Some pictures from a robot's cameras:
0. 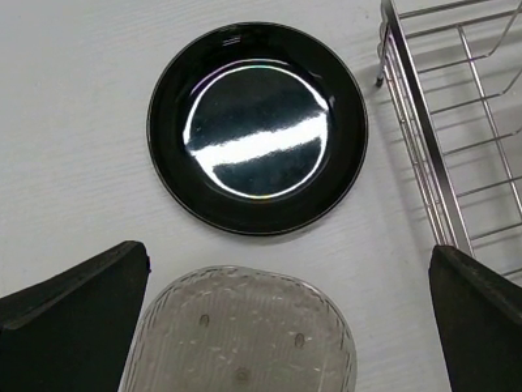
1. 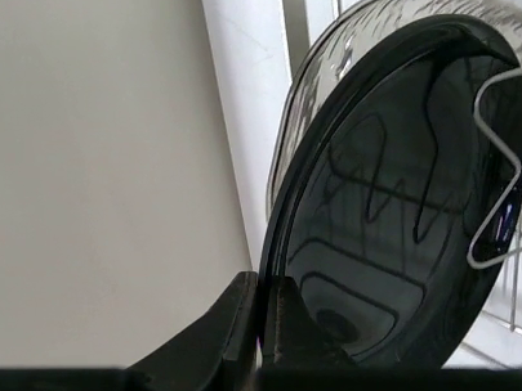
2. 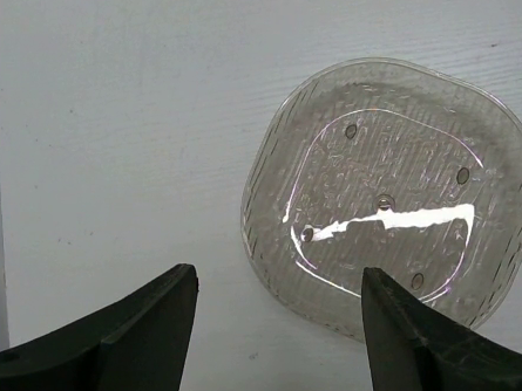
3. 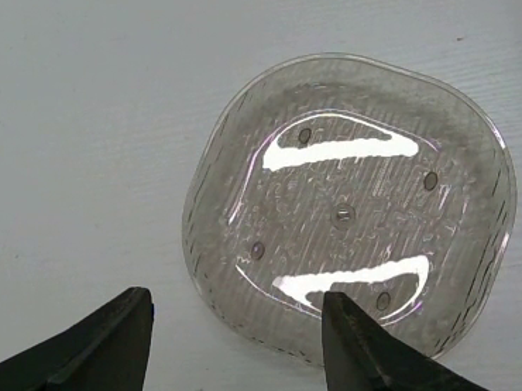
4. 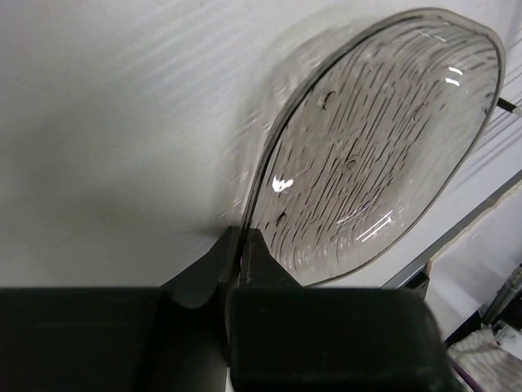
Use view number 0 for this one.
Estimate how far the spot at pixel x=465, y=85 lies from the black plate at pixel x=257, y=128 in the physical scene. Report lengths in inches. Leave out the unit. 6.4
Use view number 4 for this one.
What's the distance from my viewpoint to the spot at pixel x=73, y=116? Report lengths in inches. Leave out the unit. 3.5
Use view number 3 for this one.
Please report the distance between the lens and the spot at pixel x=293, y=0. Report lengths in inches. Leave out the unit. 11.9
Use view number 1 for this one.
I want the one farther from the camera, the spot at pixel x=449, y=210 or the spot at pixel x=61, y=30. spot at pixel x=61, y=30
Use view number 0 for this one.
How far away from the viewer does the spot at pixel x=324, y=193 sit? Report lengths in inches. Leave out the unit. 13.8
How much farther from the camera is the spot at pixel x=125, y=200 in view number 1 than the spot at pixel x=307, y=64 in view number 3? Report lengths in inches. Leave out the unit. 9.1
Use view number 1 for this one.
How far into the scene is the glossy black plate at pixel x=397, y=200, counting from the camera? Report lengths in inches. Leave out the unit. 6.9
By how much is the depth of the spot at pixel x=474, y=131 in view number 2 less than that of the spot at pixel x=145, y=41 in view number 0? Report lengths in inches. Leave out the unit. 5.5
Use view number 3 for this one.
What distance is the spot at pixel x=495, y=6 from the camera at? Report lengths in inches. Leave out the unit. 11.2
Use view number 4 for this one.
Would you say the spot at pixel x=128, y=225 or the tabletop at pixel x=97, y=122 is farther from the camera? spot at pixel x=128, y=225
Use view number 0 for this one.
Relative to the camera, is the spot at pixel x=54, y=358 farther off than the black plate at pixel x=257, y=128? no
